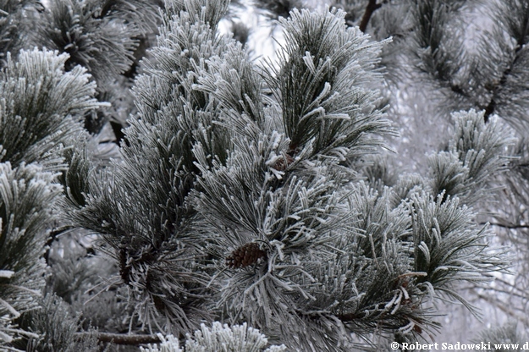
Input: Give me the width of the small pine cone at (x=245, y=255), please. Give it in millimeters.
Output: 26 millimeters
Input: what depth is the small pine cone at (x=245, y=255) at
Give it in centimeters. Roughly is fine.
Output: 117 centimeters
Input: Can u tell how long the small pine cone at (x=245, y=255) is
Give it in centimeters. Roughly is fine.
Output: 5 centimeters
